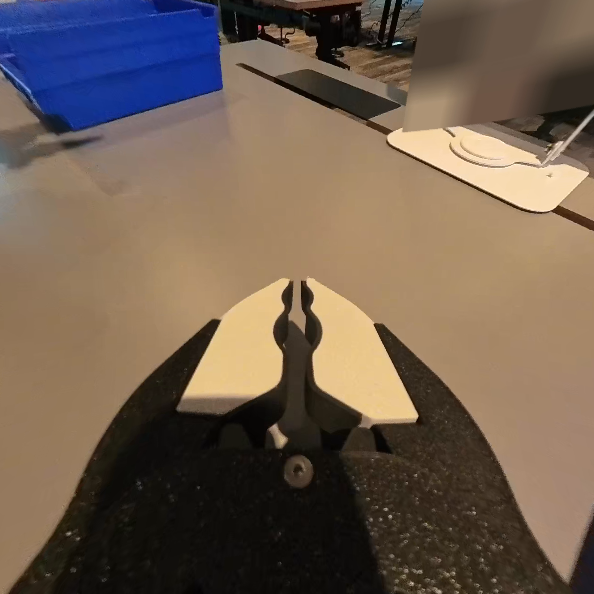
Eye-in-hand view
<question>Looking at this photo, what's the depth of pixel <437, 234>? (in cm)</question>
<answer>25.5 centimetres</answer>
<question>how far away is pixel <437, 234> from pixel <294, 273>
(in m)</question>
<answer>0.155 metres</answer>
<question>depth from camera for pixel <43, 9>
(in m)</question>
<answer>0.395 metres</answer>
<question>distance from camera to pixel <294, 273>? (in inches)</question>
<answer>8.8 inches</answer>
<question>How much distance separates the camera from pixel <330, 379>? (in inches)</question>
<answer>2.8 inches</answer>
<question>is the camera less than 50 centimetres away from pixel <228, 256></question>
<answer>yes</answer>
